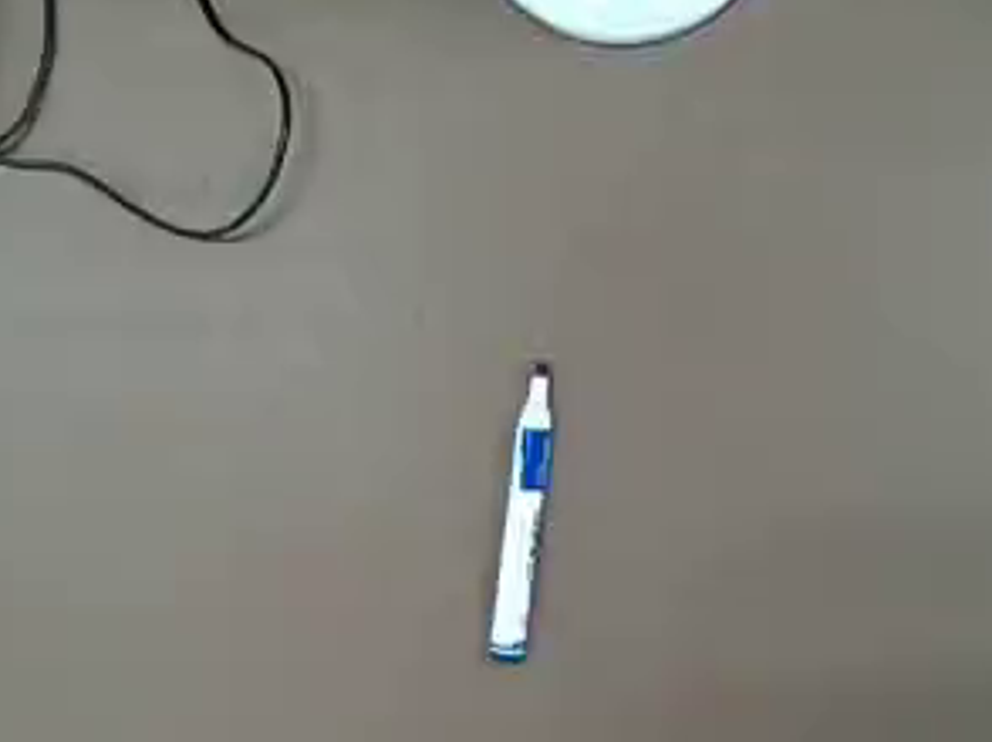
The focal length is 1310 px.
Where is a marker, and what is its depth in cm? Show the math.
Pixel: (534, 430)
Opposite edges: (506, 662), (543, 364)
Span in the image = √((543 - 506)² + (662 - 364)²) = 300 px
Real span ≈ 13.6 cm
Depth = focal length · real span / span in the image = 1310 · 13.6 / 300 = 59.4 cm
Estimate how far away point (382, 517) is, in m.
0.605
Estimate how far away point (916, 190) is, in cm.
58.5
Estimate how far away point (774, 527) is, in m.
0.599
